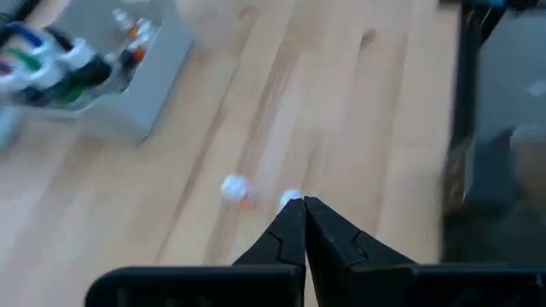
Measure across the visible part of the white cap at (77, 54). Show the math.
Actual size ~ 2.9 cm
Opposite edges: (67, 65), (88, 44)
Size in pixels = sqrt((88 - 67)**2 + (65 - 44)**2) = 30 px
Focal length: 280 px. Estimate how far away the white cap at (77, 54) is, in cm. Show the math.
Distance = focal length * actual size / size in pixels = 280 * 2.9 / 30 = 27.1 cm
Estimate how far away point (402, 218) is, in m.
0.225
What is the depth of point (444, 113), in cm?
25.0
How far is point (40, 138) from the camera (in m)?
0.378
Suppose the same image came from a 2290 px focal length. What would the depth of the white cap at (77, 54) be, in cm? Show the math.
Distance = focal length * actual size / size in pixels = 2290 * 2.9 / 30 = 221.4 cm
